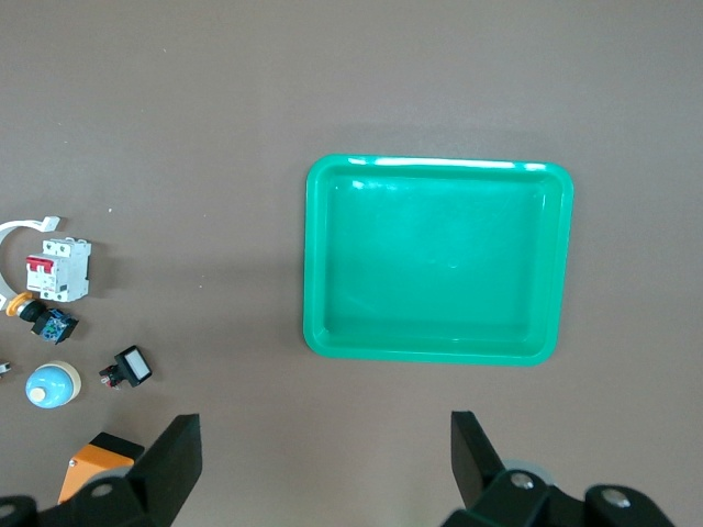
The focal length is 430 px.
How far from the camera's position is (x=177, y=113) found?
54.9 centimetres

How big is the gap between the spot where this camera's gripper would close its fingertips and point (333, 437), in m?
0.487

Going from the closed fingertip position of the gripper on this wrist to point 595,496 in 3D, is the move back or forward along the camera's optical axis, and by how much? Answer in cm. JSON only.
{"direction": "back", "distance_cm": 6.8}

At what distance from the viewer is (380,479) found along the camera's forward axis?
0.620 meters

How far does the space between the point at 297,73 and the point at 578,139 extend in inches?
14.47

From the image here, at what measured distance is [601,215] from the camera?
55.1 cm

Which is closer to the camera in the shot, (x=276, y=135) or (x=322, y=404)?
(x=276, y=135)

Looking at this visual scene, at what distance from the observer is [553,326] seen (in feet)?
1.814

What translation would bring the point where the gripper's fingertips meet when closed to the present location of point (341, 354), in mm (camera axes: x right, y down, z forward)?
(-7, 59, 404)

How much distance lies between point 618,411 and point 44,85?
89.3cm

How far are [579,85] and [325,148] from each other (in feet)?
1.077

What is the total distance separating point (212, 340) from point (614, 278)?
55.5 cm

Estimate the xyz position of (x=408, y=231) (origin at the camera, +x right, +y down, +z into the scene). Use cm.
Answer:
(7.1, -4.5, 56.4)

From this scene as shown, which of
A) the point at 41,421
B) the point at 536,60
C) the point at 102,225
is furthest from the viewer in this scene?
the point at 41,421

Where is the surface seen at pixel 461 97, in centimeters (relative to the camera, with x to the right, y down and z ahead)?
(13.6, -21.2, 53.4)

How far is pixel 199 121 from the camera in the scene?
0.550 m

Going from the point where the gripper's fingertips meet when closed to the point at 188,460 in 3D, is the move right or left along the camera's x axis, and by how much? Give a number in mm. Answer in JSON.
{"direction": "left", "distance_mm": 44}

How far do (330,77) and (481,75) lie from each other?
19.0 cm

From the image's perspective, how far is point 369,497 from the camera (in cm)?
62.5

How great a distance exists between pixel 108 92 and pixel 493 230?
0.535 m

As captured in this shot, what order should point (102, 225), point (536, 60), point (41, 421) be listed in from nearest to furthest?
point (536, 60), point (102, 225), point (41, 421)

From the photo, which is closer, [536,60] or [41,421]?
[536,60]

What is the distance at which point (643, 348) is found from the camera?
1.893 feet

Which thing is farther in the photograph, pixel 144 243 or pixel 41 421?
pixel 41 421

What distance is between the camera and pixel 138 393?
0.612m

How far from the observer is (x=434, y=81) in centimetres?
53.3

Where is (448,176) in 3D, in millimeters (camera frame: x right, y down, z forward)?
(122, -115, 547)
